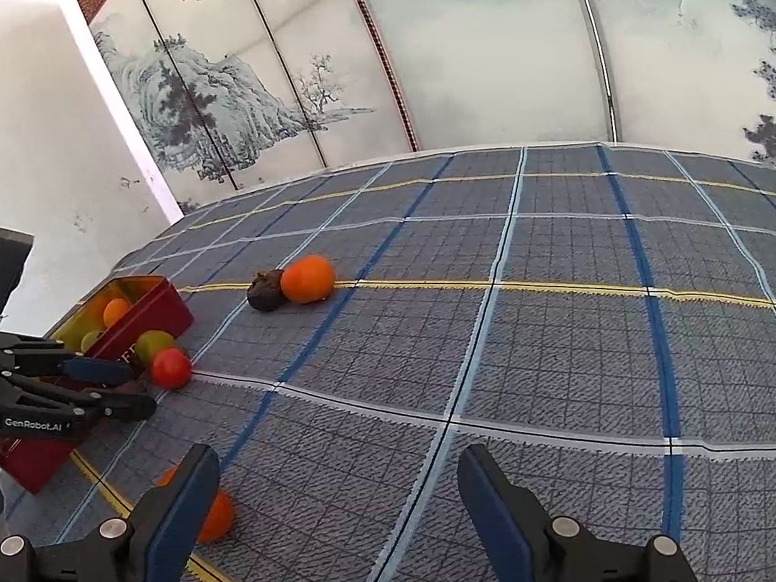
(1) Measuring horizontal pixel position from the image's left edge, is the red fruit seen at (x=171, y=366) farther from that edge than the orange fruit seen at (x=307, y=280)?
A. no
B. yes
Solution: A
(2) If someone pokes the right side of the orange fruit seen at (x=307, y=280) from the camera's perspective, does it slide closer or farther with respect to the red fruit seen at (x=171, y=366)?
A. closer
B. farther
Solution: A
